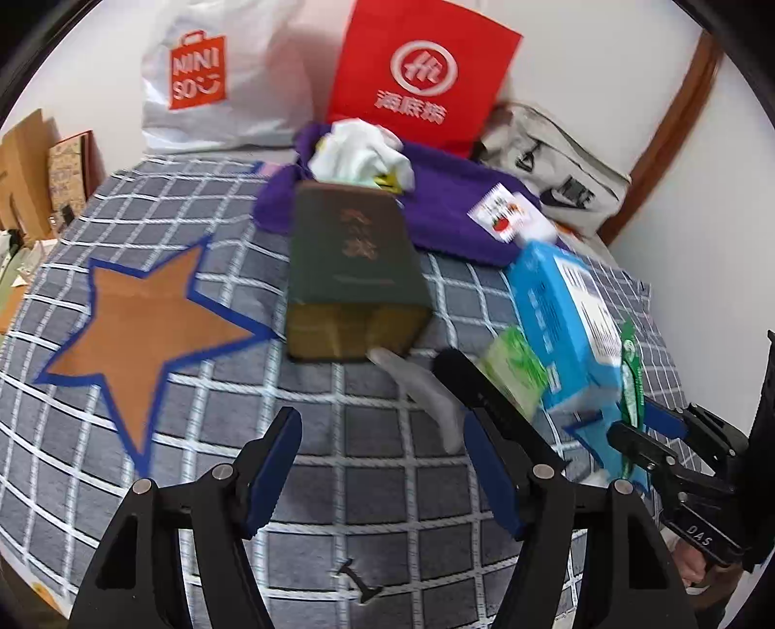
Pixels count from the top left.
Query: For the small strawberry sachet to reach the light green packet, which depth direction relative to the camera is needed: farther or closer?
(a) closer
(b) farther
Result: (a) closer
Query: Moving the small strawberry sachet toward the white glove: is that a move to the left or to the right in this view?
(a) right
(b) left
Result: (b) left
Query: From the camera's view, to reach the blue wipes pack, which way must the dark green box at <349, 261> travel horizontally?
(a) right
(b) left
Result: (a) right
Query: In the photo, compared with the light green packet, is the small strawberry sachet down or up?
(a) down
(b) up
Result: (b) up
Query: Moving the light green packet toward the dark green box at <349, 261>: is that a move to the left or to the right in this view?
(a) right
(b) left
Result: (b) left
Query: Relative to the camera, is the blue wipes pack closer or farther than the purple towel at <450, 213>?
(a) closer
(b) farther
Result: (a) closer
